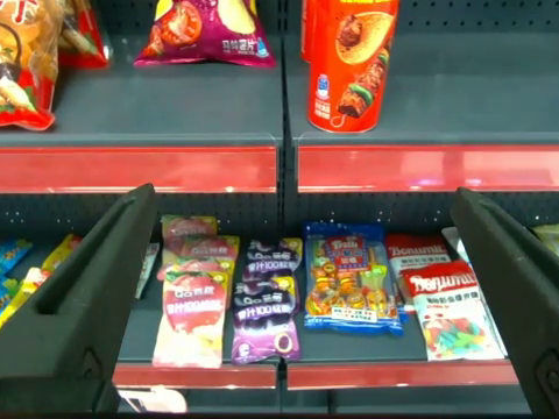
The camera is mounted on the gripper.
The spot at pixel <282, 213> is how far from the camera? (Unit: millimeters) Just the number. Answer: 780
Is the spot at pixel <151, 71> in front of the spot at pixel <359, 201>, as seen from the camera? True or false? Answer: True.
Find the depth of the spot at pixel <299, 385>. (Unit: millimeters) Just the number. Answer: 610
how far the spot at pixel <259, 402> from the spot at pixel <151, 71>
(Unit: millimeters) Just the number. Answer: 543
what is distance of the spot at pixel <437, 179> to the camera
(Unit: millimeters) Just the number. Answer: 329
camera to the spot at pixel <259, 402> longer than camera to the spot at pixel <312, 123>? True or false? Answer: True.
